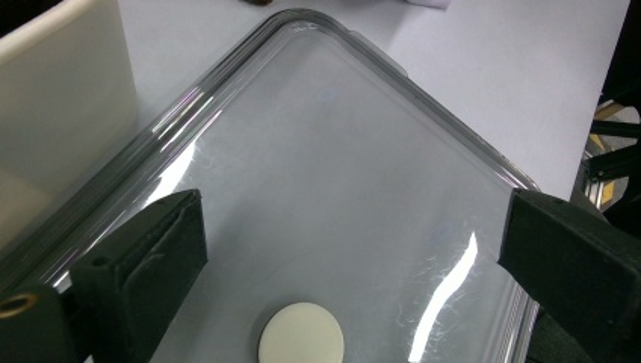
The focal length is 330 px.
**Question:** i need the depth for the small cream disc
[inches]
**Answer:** 5.2 inches

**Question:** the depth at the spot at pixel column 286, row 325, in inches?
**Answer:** 5.1 inches

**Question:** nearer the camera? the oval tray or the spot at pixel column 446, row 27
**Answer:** I don't see an oval tray.

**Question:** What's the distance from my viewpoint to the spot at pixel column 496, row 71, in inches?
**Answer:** 8.9 inches

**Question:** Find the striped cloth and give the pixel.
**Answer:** There isn't a striped cloth in this view.

